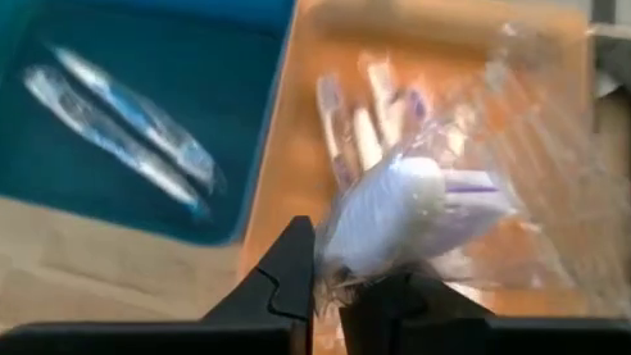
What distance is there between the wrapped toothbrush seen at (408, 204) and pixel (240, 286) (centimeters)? 3.0 centimeters
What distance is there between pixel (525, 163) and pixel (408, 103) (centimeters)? 8.8 centimeters
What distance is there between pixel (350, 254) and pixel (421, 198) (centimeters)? 2.1 centimeters
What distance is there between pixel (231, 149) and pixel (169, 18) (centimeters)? 13.1 centimeters
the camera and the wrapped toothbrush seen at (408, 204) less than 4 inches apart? Yes
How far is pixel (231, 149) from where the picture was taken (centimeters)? 30.9 centimeters
